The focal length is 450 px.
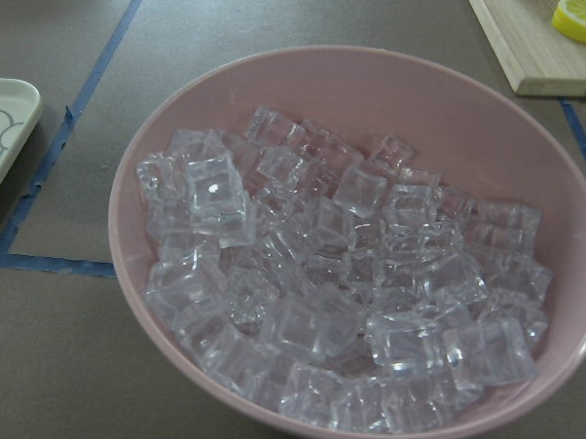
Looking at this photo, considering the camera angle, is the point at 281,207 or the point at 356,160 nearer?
the point at 281,207

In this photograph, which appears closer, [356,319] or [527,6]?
[356,319]

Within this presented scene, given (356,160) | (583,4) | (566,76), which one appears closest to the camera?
(356,160)

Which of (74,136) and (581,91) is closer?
(74,136)

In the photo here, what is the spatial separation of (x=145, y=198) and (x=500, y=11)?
1.356 ft

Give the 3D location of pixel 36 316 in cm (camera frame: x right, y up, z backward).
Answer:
(-14.3, -5.4, -25.0)

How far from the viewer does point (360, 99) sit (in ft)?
0.86

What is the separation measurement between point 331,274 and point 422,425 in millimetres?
85

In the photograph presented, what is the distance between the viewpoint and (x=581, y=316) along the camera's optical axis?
18.2cm

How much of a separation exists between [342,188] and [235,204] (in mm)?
72

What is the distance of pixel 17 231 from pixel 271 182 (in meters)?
0.17

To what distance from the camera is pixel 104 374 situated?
23.4 centimetres

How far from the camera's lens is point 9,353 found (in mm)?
238

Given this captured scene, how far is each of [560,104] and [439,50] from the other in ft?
0.38

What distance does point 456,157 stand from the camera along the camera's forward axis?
0.842 feet

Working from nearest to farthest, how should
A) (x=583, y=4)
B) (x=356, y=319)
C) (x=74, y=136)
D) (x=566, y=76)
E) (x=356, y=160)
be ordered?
(x=356, y=319) → (x=356, y=160) → (x=74, y=136) → (x=566, y=76) → (x=583, y=4)

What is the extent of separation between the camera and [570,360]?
16.3cm

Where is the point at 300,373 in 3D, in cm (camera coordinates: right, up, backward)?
(0.3, -5.8, -17.2)

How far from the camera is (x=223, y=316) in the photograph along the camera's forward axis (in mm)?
180

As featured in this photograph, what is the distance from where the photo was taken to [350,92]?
0.852ft

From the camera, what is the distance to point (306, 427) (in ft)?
0.46

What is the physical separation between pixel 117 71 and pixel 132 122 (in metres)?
0.07

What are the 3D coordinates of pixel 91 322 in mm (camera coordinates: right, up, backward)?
(-111, -57, -250)
